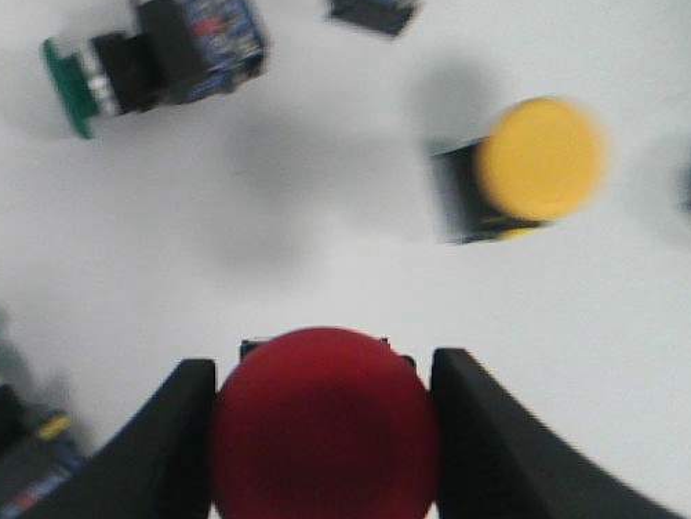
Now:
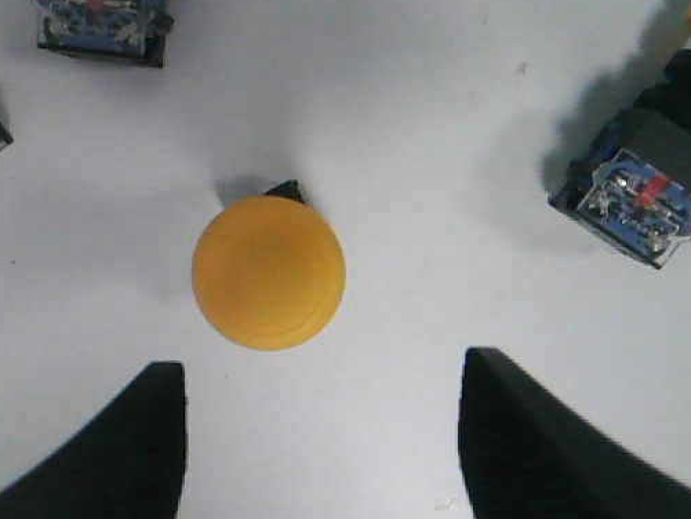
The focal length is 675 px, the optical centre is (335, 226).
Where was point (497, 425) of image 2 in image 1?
on the gripper
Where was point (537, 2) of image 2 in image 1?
[687, 50]
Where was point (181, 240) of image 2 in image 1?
[384, 181]
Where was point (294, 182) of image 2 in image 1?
hidden
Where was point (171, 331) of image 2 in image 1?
[362, 258]
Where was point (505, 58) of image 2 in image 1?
[661, 86]
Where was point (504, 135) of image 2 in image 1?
[656, 144]
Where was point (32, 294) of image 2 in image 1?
[248, 204]
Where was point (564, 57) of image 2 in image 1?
out of view
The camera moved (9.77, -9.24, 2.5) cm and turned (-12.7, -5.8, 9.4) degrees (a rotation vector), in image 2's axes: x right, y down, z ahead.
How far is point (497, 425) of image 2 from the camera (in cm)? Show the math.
In image 1: it moves with the camera, so can't triangulate
Depth by eye ~ 10.3 cm
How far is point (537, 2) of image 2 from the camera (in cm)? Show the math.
In image 1: (687, 50)
Lens distortion: small
Corrected for the turn = (687, 50) rotated by (12.7, 5.8, -9.4) degrees = (768, -213)
Disparity in x = 768 - 537 = 231 px
Pixels from centre = 768 - 335 = 433 px
Depth = (focal length * move right - pixels from centre * move ahead) / disparity = (675 * 9.77 - 433 * 2.5) / 231 = (6594.75 - 1082.5) / 231 = 5512.25 / 231 = 23.9 cm
